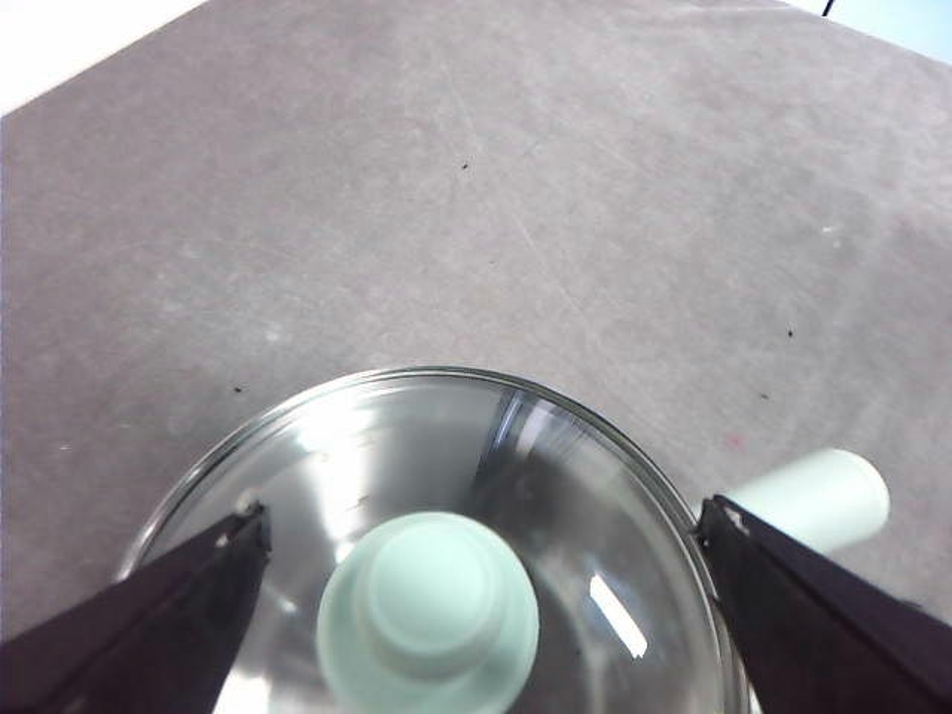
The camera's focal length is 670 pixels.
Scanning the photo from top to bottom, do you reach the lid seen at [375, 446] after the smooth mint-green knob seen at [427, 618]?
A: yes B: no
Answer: B
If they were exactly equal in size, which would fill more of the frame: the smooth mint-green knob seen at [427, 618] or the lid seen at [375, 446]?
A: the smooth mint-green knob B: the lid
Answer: A
